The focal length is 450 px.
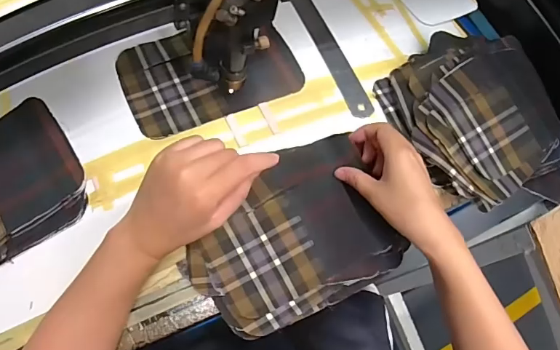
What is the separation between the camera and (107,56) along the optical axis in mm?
484

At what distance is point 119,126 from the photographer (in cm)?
45.6

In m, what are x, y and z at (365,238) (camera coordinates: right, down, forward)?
(0.088, 0.064, 0.453)

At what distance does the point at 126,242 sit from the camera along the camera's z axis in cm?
36.4

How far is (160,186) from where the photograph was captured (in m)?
0.362

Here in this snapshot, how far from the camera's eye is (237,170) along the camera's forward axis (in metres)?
0.361

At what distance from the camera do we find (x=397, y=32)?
0.581m

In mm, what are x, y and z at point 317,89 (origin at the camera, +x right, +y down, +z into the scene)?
(44, -101, 519)

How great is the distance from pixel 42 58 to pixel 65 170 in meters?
0.128

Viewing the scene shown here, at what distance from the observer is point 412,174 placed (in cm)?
40.9

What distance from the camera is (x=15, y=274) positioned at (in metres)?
0.379

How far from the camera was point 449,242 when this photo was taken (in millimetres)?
386

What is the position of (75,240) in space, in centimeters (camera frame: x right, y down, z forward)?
(-20.1, 5.9, 40.6)

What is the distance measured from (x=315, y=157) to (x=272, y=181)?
55 mm
